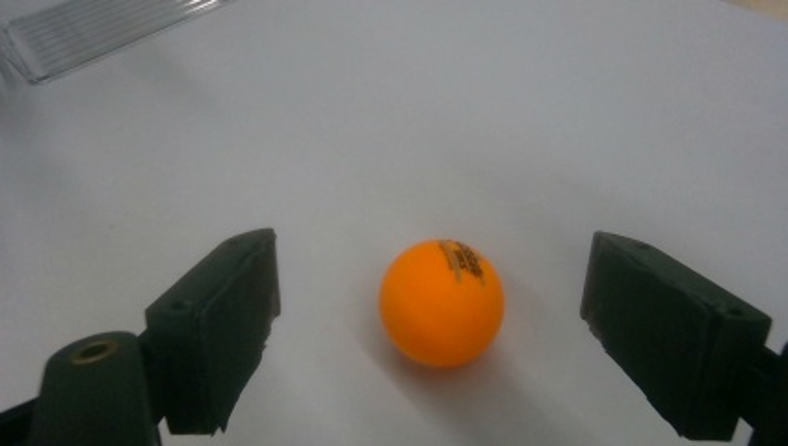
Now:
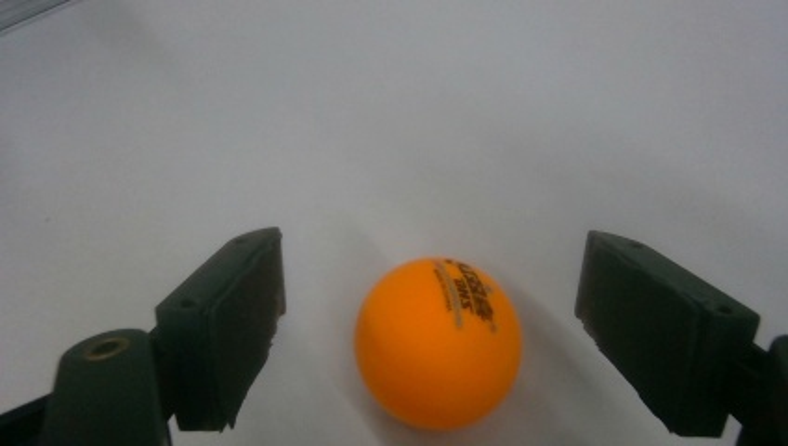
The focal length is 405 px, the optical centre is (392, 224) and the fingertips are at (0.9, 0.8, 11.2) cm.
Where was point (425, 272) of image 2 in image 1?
[432, 247]
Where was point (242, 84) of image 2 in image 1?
[268, 116]
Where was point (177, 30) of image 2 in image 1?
[211, 73]
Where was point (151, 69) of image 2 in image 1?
[190, 104]
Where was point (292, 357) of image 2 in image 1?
[314, 336]
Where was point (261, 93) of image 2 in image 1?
[284, 123]
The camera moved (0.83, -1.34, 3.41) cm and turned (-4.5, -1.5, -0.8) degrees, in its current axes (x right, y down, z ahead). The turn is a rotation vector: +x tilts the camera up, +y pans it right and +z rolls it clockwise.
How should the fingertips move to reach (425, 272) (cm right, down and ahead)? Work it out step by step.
In image 1: (432, 247)
Lens distortion: small
Without the rotation = (432, 247) rotated by (4.5, 1.5, 0.8) degrees = (443, 216)
Disparity in y = 216 - 272 = -56 px
Pixels from centre = 216 - 224 = -8 px
Depth = (focal length * move down - pixels from centre * move ahead) / disparity = (405 * (-1.34) - (-8) * 3.41) / (-56) = (-542.7 - (-27.28)) / (-56) = -515.42 / (-56) = 9.2 cm
Right of the camera = (x - centre x) * depth / focal length = (425 - 392) * 9.2 / 405 = 0.7 cm
Down from the camera = (y - centre y) * depth / focal length = (272 - 224) * 9.2 / 405 = 1.1 cm
From the fingertips = (right, down, depth) - fingertips = (0.7, 1.1, 9.2) - (0.9, 0.8, 11.2) = (-0.2, 0.3, -2.0) cm
Would closing now pinch that exact spot? yes
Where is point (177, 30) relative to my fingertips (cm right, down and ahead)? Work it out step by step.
In image 1: (211, 73)
Lens distortion: small
Without the rotation = (211, 73) rotated by (4.5, 1.5, 0.8) degrees = (220, 35)
Disparity in x = 220 - 177 = 43 px
Pixels from centre = 220 - 392 = -172 px
Depth = (focal length * move right - pixels from centre * move ahead) / disparity = (405 * 0.83 - (-172) * 3.41) / 43 = (336.15 - (-586.52)) / 43 = 922.67 / 43 = 21.5 cm
Right of the camera = (x - centre x) * depth / focal length = (177 - 392) * 21.5 / 405 = -11.4 cm
Down from the camera = (y - centre y) * depth / focal length = (30 - 224) * 21.5 / 405 = -10.3 cm
From the fingertips = (right, down, depth) - fingertips = (-11.4, -10.3, 21.5) - (0.9, 0.8, 11.2) = (-12.3, -11.1, 10.3) cm
Would closing now pinch that exact spot? no
